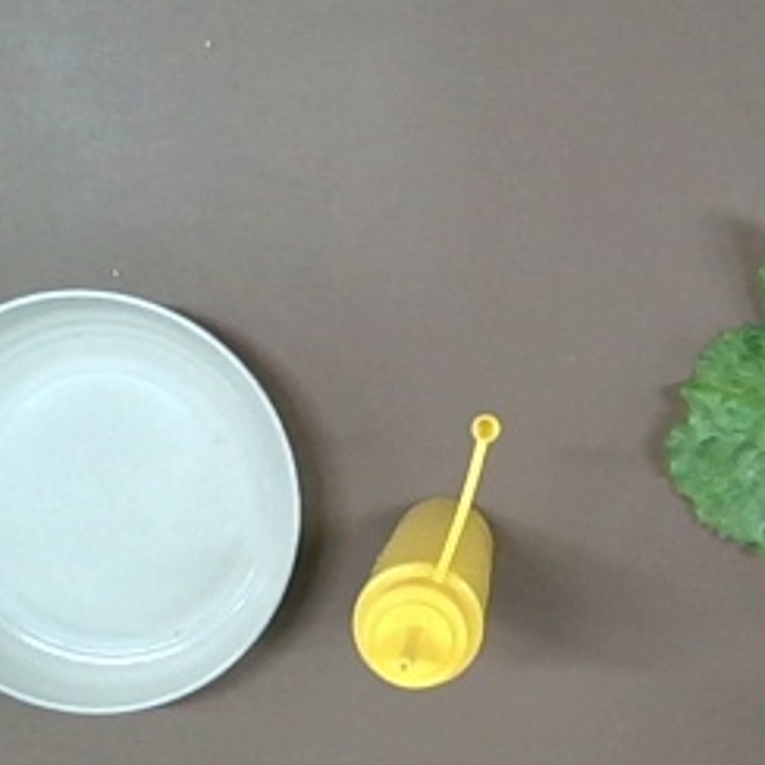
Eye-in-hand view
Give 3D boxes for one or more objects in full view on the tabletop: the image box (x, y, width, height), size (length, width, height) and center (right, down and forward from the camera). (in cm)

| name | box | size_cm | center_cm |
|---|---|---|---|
| yellow toy cup | [351, 414, 151, 276] | [9.0, 4.5, 15.4] | [2.4, 5.7, 50.5] |

